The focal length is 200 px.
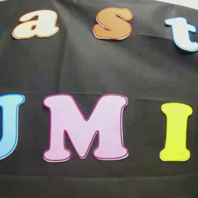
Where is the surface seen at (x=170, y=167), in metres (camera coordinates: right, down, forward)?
(0.308, 0.330, 0.793)

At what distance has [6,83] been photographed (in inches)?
31.52

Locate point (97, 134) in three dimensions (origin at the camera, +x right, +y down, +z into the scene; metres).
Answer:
(-0.007, 0.156, 0.784)

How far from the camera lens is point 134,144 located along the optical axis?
79.7cm

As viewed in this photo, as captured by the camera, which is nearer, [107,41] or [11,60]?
[11,60]

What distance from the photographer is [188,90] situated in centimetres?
90.2

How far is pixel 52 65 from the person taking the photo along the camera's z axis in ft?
2.765

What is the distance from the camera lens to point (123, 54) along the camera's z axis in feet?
2.951

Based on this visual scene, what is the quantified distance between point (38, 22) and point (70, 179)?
2.710 feet

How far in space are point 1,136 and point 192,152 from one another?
2.738 feet

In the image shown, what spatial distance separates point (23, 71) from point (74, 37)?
27.9cm

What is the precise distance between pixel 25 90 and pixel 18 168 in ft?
1.155

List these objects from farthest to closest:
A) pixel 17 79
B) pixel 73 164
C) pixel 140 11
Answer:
pixel 140 11 → pixel 17 79 → pixel 73 164

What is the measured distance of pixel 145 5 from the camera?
3.293ft

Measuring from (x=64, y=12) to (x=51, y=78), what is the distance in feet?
1.359

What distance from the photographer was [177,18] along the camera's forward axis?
3.314 feet

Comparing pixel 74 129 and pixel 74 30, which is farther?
pixel 74 30

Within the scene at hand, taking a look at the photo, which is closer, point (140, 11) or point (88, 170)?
point (88, 170)

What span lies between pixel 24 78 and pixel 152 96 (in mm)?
548

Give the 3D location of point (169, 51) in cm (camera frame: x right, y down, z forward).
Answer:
(32.6, -28.5, 94.2)

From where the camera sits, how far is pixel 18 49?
33.40 inches

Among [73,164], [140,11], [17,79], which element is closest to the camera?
[73,164]

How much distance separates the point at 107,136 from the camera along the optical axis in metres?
0.787
